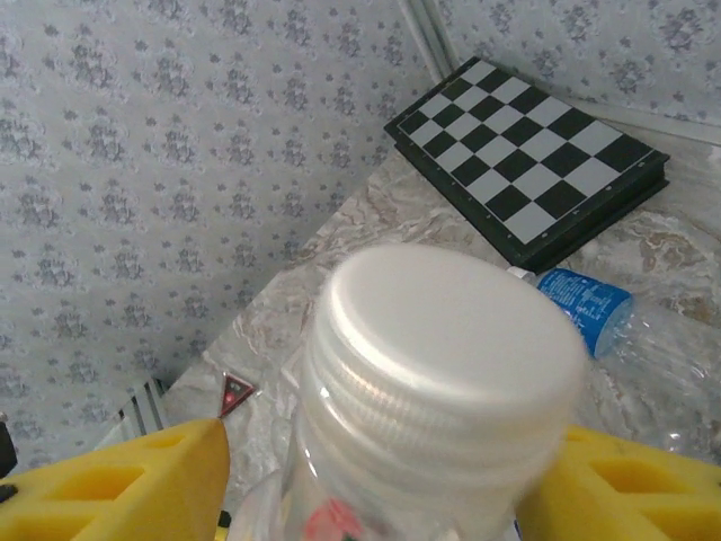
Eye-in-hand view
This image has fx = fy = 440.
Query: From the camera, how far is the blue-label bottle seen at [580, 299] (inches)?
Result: It's roughly 15 in from the lens.
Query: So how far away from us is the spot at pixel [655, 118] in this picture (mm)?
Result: The camera is 524 mm from the spot at pixel [655, 118].
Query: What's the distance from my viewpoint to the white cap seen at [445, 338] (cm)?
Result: Roughly 6 cm.
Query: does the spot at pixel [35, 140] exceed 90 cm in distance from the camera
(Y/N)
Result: N
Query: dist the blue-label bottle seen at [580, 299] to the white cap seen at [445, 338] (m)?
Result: 0.37 m
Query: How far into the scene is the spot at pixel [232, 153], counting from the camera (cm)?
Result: Depth: 63 cm.
